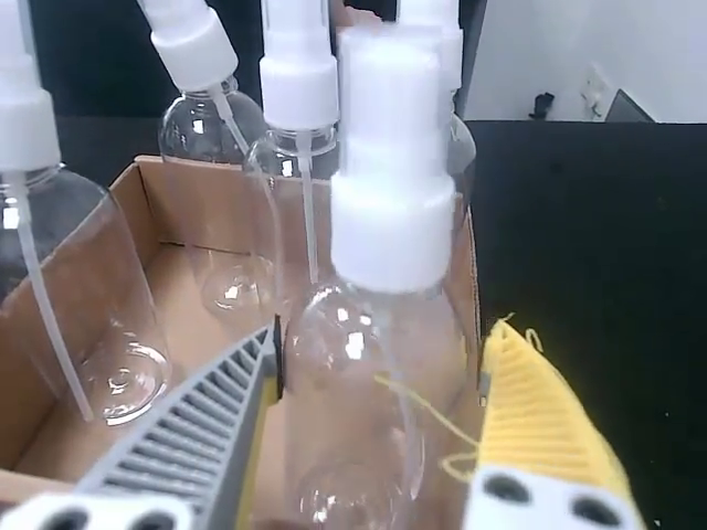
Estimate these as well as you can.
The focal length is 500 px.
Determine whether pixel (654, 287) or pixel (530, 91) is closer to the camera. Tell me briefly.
pixel (654, 287)
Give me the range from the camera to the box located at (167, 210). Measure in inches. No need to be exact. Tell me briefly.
Looks like 10 inches.
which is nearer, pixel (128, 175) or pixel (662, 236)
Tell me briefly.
Pretty sure it's pixel (128, 175).
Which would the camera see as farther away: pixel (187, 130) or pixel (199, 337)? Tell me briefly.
Pixel (199, 337) is further.
